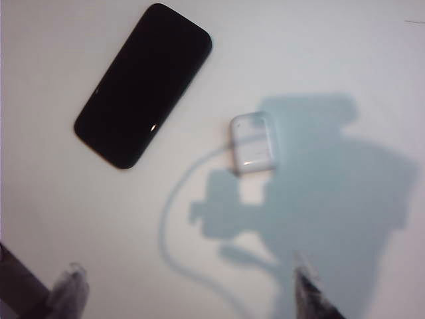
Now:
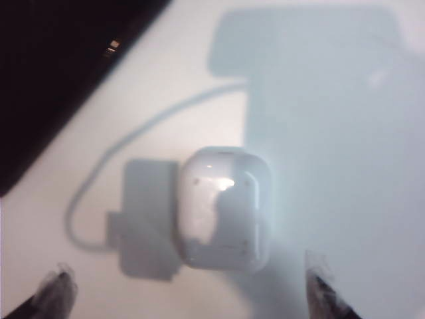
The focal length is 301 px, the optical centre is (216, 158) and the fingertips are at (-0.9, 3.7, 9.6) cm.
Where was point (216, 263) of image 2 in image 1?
[255, 165]
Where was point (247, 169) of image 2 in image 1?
[261, 115]
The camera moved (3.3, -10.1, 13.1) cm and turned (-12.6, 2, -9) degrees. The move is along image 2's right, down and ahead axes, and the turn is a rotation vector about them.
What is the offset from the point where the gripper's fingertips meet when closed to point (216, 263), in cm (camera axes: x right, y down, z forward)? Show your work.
Match in image 1: (255, 165)
Lens distortion: small
With the camera's turn undone = (255, 165) rotated by (12.6, -2, 9) degrees = (249, 104)
Disparity in y = 104 - 263 = -159 px
Pixels from centre = 104 - 158 = -54 px
Depth = (focal length · move down - pixels from centre · move ahead) / disparity = (301 · (-10.1) - (-54) · 13.1) / (-159) = (-3040.1 - (-707.4)) / (-159) = -2332.7 / (-159) = 14.7 cm
Right of the camera = (x - centre x) · depth / focal length = (216 - 216) · 14.7 / 301 = 0.0 cm
Down from the camera = (y - centre y) · depth / focal length = (263 - 158) · 14.7 / 301 = 5.1 cm
From the fingertips = (right, down, depth) - fingertips = (0.0, 5.1, 14.7) - (-0.9, 3.7, 9.6) = (0.9, 1.4, 5.1) cm
Between the fingers? no
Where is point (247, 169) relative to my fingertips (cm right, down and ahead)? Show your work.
Match in image 1: (261, 115)
Lens distortion: small
With the camera's turn undone = (261, 115) rotated by (12.6, -2, 9) degrees = (264, 52)
Disparity in y = 52 - 169 = -117 px
Pixels from centre = 52 - 158 = -106 px
Depth = (focal length · move down - pixels from centre · move ahead) / disparity = (301 · (-10.1) - (-106) · 13.1) / (-117) = (-3040.1 - (-1388.6)) / (-117) = -1651.5 / (-117) = 14.1 cm
Right of the camera = (x - centre x) · depth / focal length = (247 - 216) · 14.1 / 301 = 1.5 cm
Down from the camera = (y - centre y) · depth / focal length = (169 - 158) · 14.1 / 301 = 0.5 cm
From the fingertips = (right, down, depth) - fingertips = (1.5, 0.5, 14.1) - (-0.9, 3.7, 9.6) = (2.4, -3.2, 4.5) cm
Between the fingers? no
